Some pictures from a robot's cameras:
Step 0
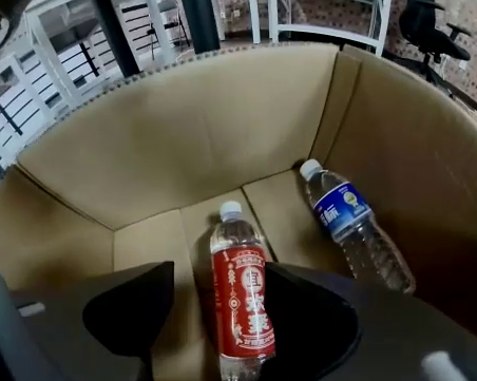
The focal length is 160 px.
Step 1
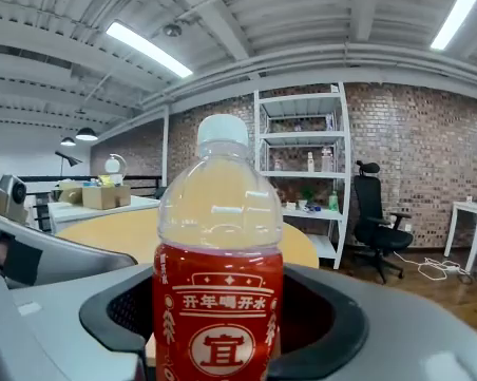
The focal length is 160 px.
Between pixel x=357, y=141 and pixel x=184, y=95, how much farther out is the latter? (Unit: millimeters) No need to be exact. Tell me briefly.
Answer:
Estimated 1080 millimetres.
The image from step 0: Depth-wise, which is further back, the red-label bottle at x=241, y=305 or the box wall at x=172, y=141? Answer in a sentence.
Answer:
The box wall is farther.
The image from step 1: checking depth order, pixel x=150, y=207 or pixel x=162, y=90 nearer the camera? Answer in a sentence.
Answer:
Pixel x=150, y=207 is the nearer one.
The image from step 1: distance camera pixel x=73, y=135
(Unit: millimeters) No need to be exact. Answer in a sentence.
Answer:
I'd say 3764 millimetres.
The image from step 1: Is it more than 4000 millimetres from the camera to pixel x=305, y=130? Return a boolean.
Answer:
false
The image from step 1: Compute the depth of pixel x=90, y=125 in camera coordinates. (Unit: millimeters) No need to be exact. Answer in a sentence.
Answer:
Its depth is about 3850 millimetres.
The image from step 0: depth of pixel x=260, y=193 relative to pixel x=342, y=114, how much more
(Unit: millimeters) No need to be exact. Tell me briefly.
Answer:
Something like 85 millimetres.
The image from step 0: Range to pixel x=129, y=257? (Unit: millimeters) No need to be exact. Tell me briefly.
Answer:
212 millimetres, roughly.
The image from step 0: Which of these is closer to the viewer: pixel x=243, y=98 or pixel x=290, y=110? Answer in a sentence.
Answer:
I'd say pixel x=243, y=98.
